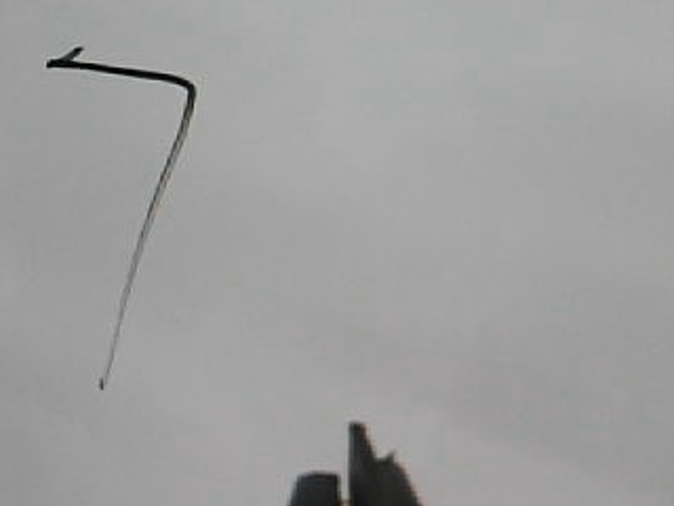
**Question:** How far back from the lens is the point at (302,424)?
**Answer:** Looks like 40.1 cm.

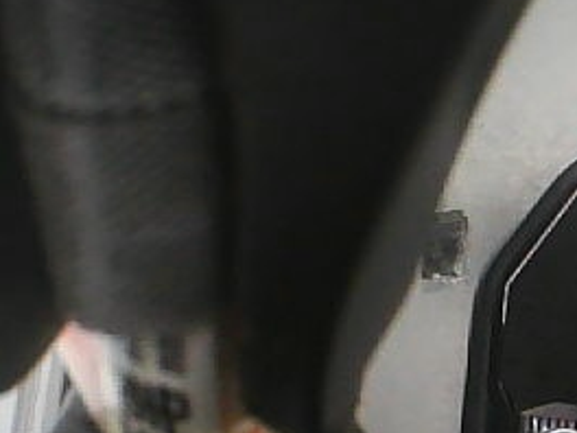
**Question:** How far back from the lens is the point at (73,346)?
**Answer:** Looks like 8.6 cm.

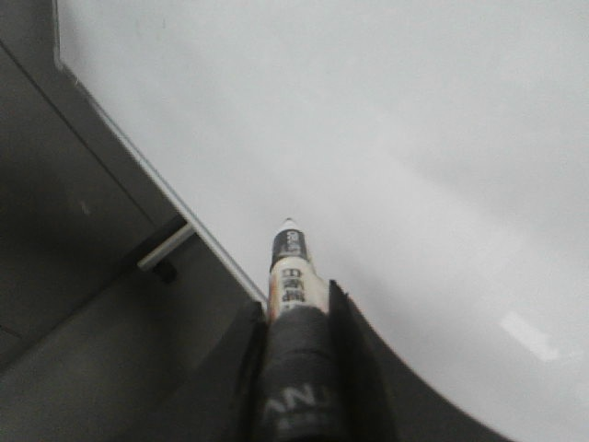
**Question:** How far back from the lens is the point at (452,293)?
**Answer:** Looks like 29.4 cm.

